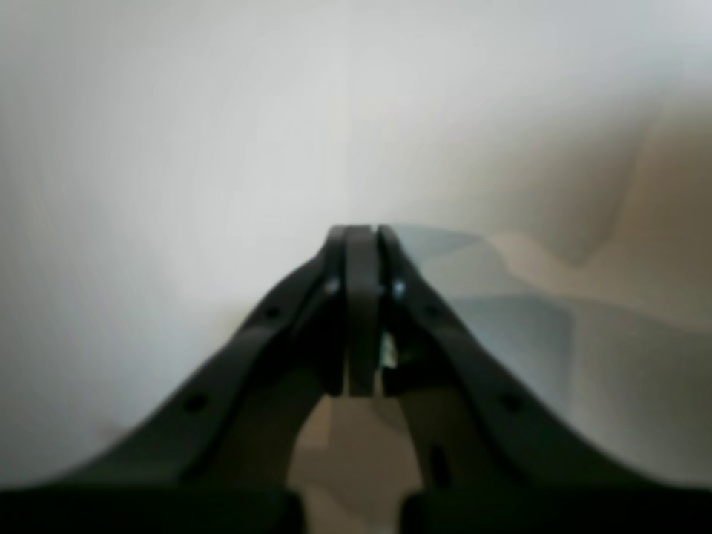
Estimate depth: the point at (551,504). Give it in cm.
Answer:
The depth of the point at (551,504) is 3.9 cm.
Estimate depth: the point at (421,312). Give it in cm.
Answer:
The depth of the point at (421,312) is 8.6 cm.
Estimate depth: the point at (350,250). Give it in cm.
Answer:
The depth of the point at (350,250) is 10.3 cm.
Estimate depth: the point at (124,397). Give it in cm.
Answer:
The depth of the point at (124,397) is 17.2 cm.
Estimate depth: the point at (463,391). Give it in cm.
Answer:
The depth of the point at (463,391) is 6.5 cm.
